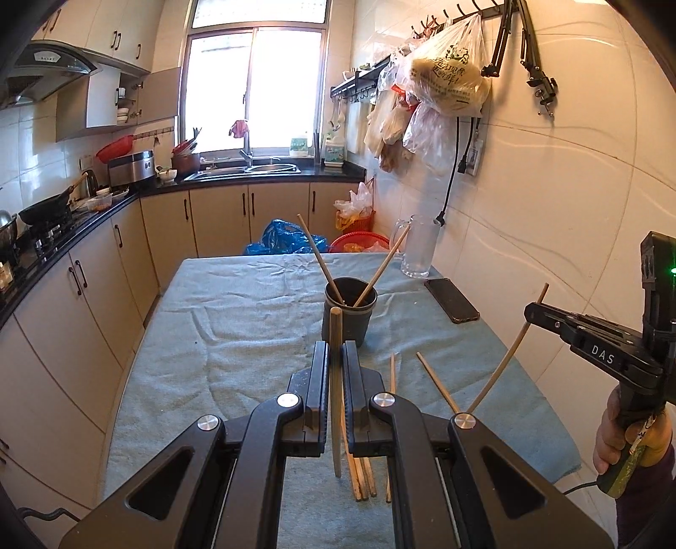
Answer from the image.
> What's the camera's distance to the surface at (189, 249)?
1488 millimetres
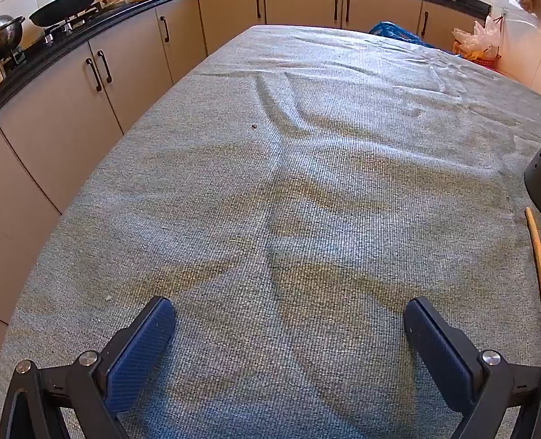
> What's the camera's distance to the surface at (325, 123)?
189 millimetres
